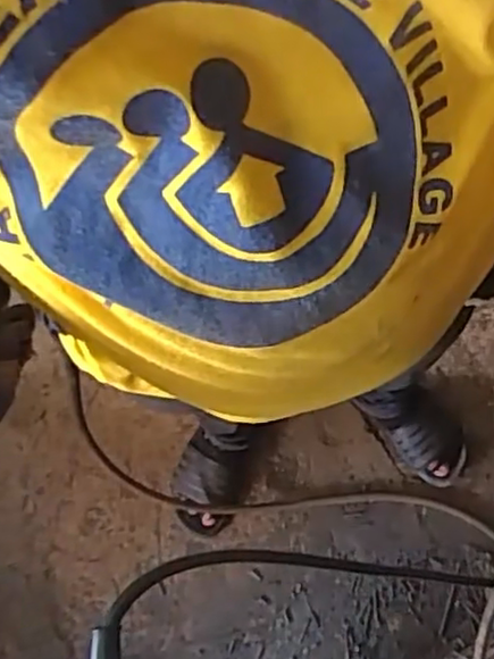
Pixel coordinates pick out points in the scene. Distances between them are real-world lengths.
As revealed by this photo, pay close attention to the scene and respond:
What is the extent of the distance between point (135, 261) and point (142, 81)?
7.5 centimetres

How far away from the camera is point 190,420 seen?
128.0 cm

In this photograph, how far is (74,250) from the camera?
267 mm

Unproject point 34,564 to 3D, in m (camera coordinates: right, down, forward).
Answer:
(-0.345, 0.385, 1.243)

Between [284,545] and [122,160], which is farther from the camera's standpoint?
[284,545]

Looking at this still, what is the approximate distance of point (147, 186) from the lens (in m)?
0.249

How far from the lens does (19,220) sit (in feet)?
0.869

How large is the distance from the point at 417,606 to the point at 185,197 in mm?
1054

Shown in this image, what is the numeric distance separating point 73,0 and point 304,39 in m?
0.066

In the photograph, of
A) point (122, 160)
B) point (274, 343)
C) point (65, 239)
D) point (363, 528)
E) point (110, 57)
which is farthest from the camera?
point (363, 528)

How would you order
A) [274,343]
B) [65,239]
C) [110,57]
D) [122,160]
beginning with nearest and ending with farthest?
[110,57], [122,160], [65,239], [274,343]

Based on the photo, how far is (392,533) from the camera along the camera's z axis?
1.182 metres

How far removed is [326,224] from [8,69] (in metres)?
0.110

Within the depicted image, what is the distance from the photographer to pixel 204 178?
23.8cm

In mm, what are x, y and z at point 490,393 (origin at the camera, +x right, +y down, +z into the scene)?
(425, 112, 1255)

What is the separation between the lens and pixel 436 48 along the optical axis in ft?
0.764

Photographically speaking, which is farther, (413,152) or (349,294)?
(349,294)

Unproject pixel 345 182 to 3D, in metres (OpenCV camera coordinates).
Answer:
(0.034, -0.050, 0.250)

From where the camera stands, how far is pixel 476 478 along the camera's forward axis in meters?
1.208

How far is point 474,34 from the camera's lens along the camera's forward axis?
0.720ft

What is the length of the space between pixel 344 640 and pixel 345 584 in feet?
0.274

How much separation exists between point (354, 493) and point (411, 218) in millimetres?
996
